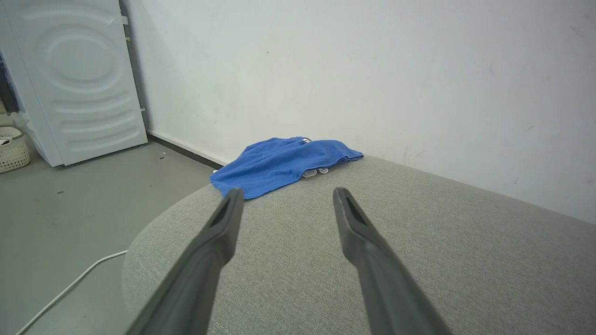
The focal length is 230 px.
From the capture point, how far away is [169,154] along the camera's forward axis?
130.5 cm

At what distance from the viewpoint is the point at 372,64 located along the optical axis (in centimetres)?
61.1

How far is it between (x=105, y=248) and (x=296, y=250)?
73.9cm

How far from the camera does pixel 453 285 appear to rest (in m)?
0.24

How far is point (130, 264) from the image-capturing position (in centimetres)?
31.0

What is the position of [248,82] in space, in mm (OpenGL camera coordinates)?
(-188, 365, -860)

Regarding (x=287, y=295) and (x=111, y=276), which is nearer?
(x=287, y=295)

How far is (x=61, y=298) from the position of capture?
53.5 centimetres

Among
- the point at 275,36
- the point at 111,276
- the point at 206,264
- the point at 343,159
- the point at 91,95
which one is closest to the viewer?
the point at 206,264

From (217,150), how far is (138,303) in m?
0.93

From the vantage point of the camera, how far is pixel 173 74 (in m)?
1.08

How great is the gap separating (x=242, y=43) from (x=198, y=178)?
2.098 ft

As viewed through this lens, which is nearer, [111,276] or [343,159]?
[343,159]

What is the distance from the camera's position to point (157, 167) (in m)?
1.16

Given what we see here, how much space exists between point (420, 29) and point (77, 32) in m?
1.36

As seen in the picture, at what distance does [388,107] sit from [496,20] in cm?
28.0

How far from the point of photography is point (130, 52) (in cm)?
117.2

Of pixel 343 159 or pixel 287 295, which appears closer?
pixel 287 295

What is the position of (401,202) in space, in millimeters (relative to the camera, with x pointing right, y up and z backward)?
(164, -39, -362)

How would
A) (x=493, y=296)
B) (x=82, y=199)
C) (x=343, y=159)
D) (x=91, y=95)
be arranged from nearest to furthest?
(x=493, y=296), (x=343, y=159), (x=82, y=199), (x=91, y=95)

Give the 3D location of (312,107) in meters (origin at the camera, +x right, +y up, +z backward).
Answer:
(0.048, 0.237, -0.759)

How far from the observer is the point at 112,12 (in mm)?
1018

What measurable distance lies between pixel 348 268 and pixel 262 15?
2.647 feet
